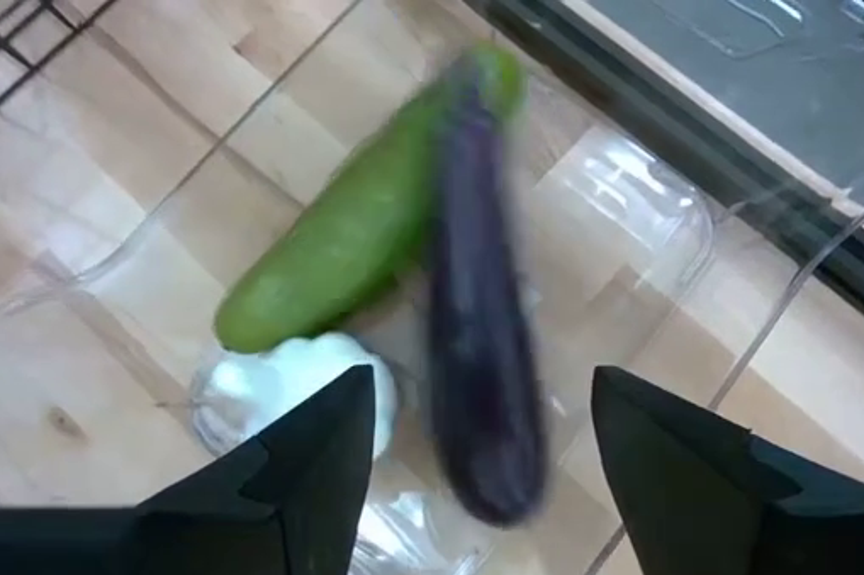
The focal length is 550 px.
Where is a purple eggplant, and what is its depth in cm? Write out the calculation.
Location: (488, 413)
Edge pixels: (453, 110), (499, 526)
Size in the image = √((499 - 453)² + (526 - 110)²) = 419 px
True size ≈ 15.4 cm
Depth = focal length · true size / size in the image = 550 · 15.4 / 419 = 20.2 cm
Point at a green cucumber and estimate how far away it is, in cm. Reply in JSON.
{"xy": [355, 236], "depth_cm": 20.9}
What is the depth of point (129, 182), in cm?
26.3
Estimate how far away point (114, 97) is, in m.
0.27
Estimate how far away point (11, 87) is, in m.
0.27
